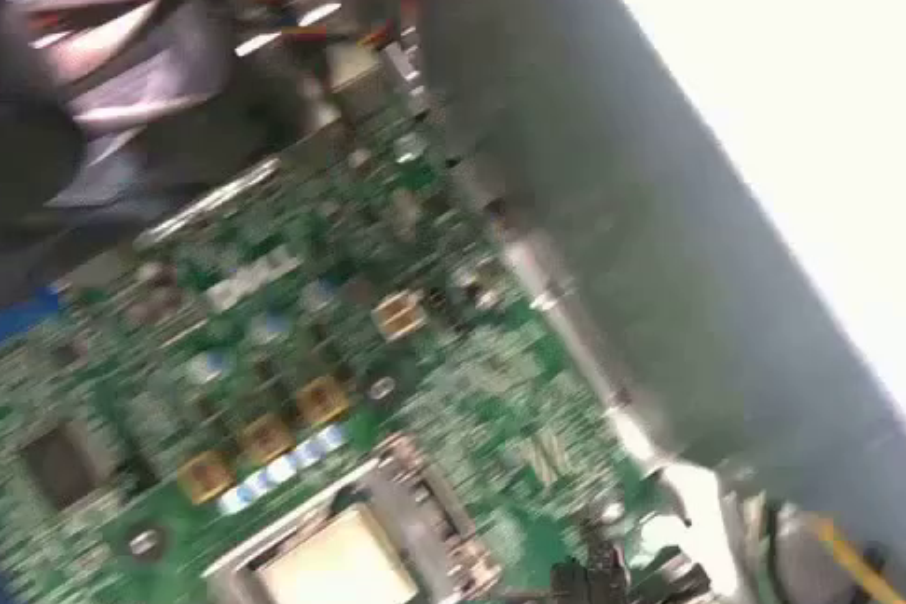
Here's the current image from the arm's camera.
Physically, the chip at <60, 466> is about two centimetres in length.
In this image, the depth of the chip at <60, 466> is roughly eighteen centimetres.
